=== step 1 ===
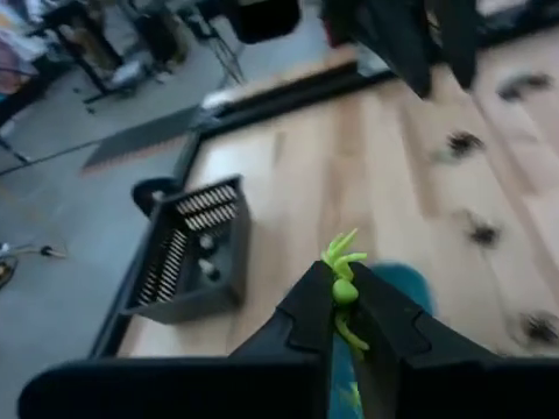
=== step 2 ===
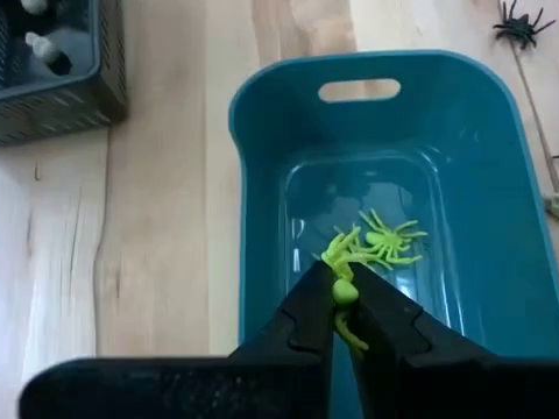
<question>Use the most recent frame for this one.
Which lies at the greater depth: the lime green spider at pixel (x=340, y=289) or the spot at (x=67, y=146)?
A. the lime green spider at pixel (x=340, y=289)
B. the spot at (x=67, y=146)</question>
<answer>B. the spot at (x=67, y=146)</answer>
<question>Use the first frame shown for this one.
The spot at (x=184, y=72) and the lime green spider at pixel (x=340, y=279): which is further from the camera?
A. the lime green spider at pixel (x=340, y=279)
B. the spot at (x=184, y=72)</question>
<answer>B. the spot at (x=184, y=72)</answer>
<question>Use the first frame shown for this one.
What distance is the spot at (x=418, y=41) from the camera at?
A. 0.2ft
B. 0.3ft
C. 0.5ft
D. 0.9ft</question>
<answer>C. 0.5ft</answer>
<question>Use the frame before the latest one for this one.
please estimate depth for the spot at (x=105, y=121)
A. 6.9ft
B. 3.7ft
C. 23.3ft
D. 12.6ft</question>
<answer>D. 12.6ft</answer>
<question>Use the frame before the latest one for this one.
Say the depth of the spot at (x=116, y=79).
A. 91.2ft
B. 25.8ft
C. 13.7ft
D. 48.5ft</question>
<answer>C. 13.7ft</answer>
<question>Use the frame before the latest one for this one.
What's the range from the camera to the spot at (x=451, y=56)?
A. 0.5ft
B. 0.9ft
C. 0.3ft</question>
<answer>A. 0.5ft</answer>
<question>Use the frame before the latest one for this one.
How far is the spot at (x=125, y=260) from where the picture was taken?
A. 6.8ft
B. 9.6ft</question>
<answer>A. 6.8ft</answer>
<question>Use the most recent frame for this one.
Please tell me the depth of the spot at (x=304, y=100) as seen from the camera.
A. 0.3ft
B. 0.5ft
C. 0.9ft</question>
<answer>B. 0.5ft</answer>
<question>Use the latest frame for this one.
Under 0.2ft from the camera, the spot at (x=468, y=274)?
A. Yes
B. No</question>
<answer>B. No</answer>
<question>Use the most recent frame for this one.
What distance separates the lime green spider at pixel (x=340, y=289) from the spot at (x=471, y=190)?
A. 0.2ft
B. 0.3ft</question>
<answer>B. 0.3ft</answer>
